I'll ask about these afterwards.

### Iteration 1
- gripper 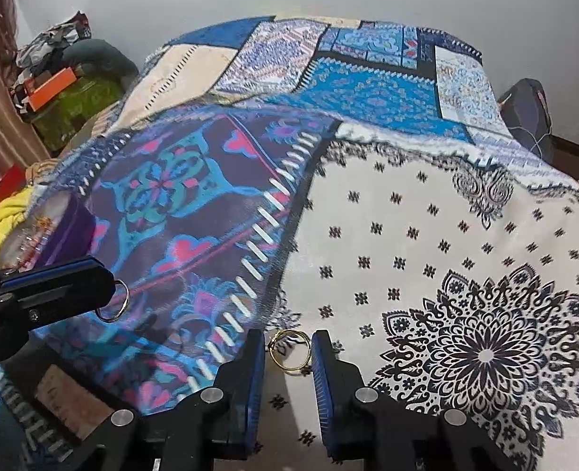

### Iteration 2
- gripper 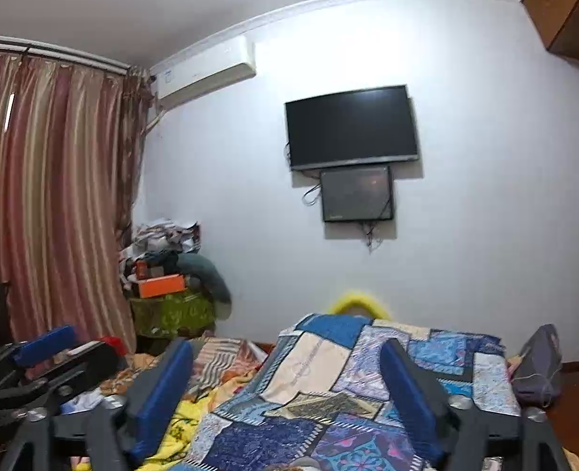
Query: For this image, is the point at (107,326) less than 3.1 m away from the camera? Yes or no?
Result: Yes.
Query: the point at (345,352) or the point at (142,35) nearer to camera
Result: point at (345,352)
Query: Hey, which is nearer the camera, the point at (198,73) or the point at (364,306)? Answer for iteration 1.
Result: point at (364,306)
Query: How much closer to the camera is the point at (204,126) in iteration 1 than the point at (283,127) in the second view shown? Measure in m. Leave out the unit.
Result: 1.527
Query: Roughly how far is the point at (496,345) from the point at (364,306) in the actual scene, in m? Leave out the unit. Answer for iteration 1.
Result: 0.067
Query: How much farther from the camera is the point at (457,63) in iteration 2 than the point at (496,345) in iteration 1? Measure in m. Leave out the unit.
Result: 1.199
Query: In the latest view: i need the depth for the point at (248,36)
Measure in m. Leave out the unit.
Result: 1.810
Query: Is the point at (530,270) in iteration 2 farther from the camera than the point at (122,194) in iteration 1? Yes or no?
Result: Yes.
